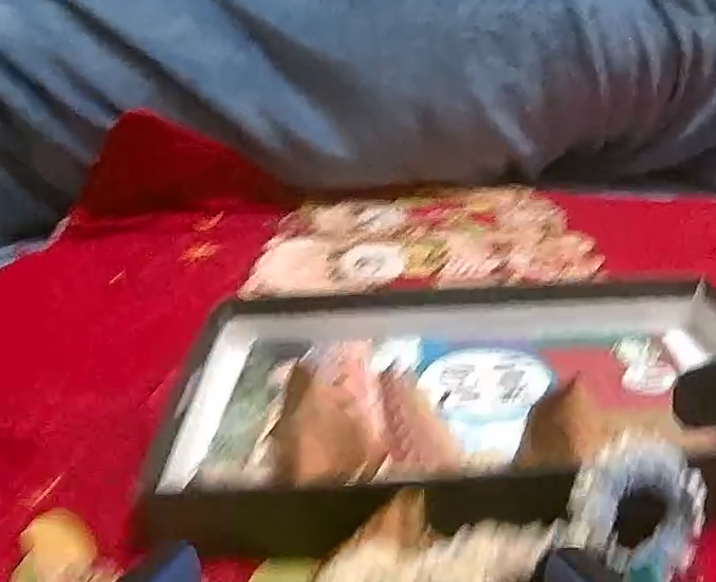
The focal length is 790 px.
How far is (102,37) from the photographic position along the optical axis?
0.734 m

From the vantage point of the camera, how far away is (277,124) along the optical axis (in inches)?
30.78

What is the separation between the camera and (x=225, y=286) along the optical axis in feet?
2.034

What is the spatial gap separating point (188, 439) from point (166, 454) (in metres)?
0.038

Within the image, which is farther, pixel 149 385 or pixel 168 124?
pixel 168 124

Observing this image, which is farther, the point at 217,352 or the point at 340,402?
the point at 217,352

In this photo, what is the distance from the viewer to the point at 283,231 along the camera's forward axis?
737 mm

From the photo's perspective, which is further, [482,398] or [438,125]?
[438,125]

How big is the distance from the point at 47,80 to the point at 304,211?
0.978 feet

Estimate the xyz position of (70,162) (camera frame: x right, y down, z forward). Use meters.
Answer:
(-0.291, -0.134, 0.757)

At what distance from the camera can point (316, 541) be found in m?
0.303

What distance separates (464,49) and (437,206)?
16.7 centimetres

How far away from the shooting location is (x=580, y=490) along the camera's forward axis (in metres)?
0.272

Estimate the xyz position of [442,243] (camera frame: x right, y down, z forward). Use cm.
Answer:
(7.5, -4.2, 69.7)

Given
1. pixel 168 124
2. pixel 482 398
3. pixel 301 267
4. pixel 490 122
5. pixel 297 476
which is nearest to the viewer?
pixel 297 476

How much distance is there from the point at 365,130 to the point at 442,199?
113 millimetres

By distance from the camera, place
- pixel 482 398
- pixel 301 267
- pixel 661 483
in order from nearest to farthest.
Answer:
pixel 661 483 → pixel 482 398 → pixel 301 267

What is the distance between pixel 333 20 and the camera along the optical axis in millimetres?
762

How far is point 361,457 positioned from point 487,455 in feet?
0.223

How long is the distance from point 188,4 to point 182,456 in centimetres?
55.0

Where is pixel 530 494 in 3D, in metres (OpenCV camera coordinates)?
(0.068, 0.080, 0.298)

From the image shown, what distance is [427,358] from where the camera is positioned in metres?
0.478

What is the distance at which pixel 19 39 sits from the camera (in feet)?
2.340
